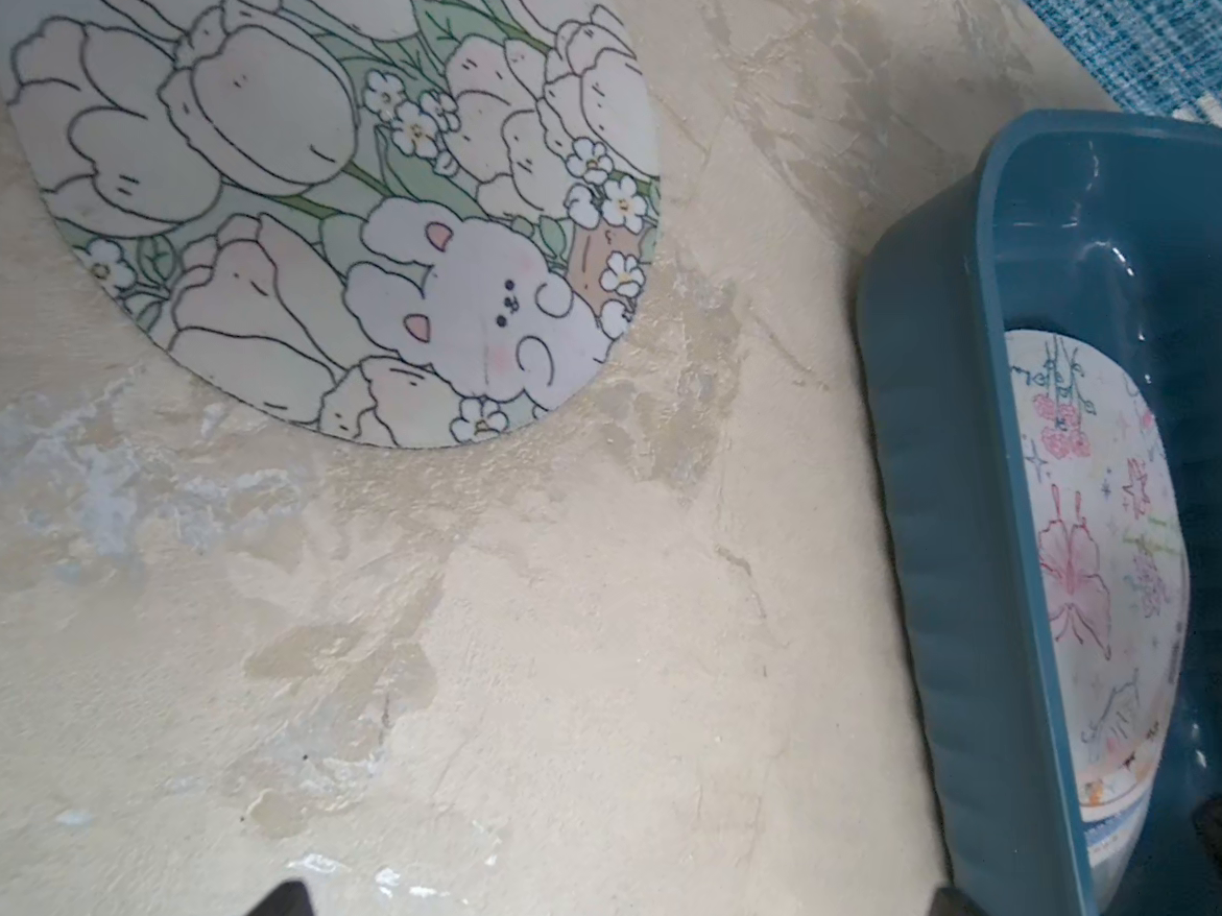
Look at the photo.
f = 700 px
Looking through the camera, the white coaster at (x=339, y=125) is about 18.9 cm away.
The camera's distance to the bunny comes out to 20.8 cm.
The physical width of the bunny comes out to 4.8 cm.
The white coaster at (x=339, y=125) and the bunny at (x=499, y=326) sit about 6.3 cm from each other.
